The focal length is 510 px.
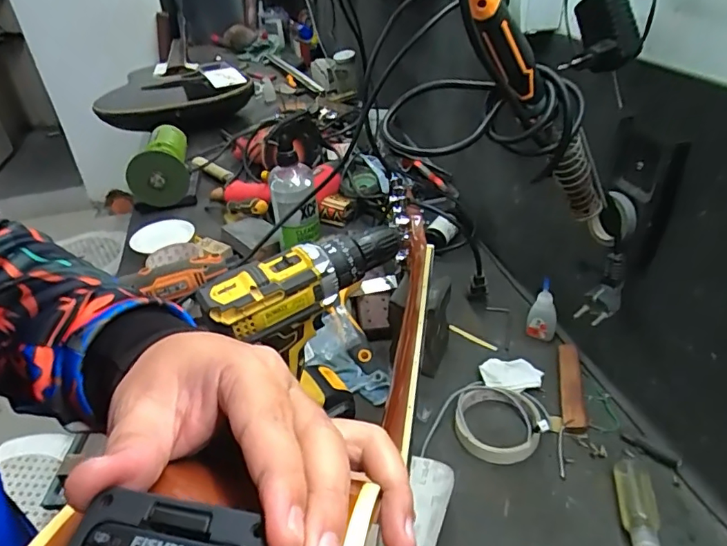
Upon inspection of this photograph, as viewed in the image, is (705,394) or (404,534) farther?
(705,394)

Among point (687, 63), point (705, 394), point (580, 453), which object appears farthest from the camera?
point (580, 453)

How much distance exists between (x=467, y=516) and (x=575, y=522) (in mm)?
94

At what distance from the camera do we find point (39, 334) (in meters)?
0.273

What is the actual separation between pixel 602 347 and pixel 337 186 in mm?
529

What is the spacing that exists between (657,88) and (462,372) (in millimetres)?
345

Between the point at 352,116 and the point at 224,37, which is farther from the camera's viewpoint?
the point at 224,37

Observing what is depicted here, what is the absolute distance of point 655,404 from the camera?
19.71 inches

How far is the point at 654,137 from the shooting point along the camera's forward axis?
1.386 ft

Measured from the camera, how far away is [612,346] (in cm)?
55.0

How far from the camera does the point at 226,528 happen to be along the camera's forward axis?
0.468ft

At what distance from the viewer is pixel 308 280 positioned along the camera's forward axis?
1.444ft

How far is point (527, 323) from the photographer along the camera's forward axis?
0.638 m

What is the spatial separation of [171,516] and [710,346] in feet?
1.451

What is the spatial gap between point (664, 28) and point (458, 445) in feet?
1.338

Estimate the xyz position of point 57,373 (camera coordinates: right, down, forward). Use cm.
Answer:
(-15.9, 5.2, 26.4)

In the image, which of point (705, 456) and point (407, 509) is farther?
point (705, 456)

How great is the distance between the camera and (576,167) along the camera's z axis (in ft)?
1.362

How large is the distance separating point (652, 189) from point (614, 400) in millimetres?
238

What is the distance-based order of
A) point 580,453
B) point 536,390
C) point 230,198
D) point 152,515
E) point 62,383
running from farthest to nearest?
point 230,198
point 536,390
point 580,453
point 62,383
point 152,515

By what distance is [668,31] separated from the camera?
38.5cm

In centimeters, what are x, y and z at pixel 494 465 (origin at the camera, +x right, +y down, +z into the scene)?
(12.9, 18.9, 49.9)

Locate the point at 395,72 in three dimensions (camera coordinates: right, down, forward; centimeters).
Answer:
(7.2, -44.5, 113.1)
